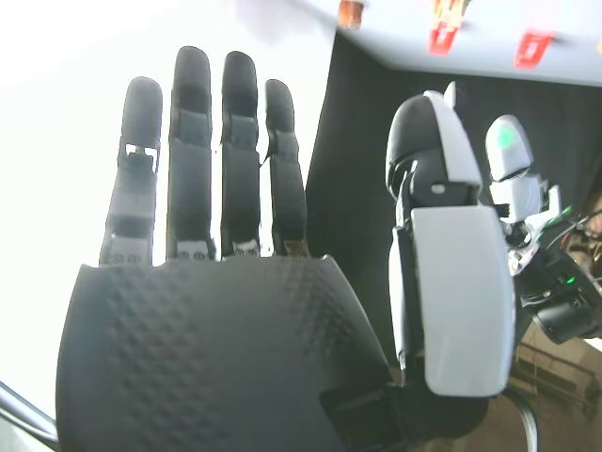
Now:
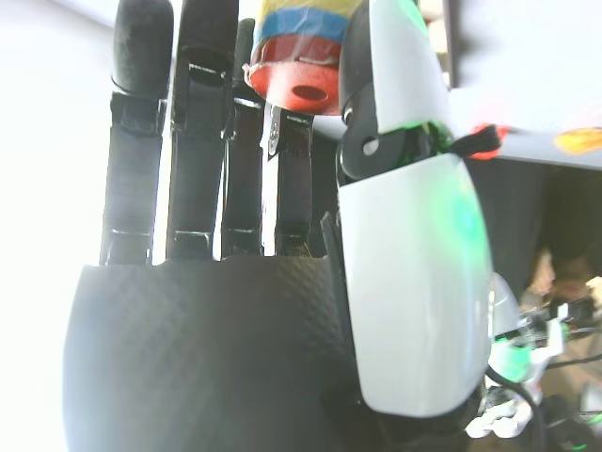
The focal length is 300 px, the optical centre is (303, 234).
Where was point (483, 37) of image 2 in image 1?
out of view
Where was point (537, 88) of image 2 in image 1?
out of view
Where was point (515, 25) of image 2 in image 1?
out of view
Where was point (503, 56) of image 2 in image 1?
out of view
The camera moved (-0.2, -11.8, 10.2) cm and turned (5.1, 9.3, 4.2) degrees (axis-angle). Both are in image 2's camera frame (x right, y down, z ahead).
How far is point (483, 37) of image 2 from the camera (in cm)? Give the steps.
Same point in image 1: out of view, so can't triangulate
Estimated depth ≈ 18.2 cm
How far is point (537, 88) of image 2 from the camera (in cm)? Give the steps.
Same point in image 1: out of view, so can't triangulate
Estimated depth ≈ 24.7 cm
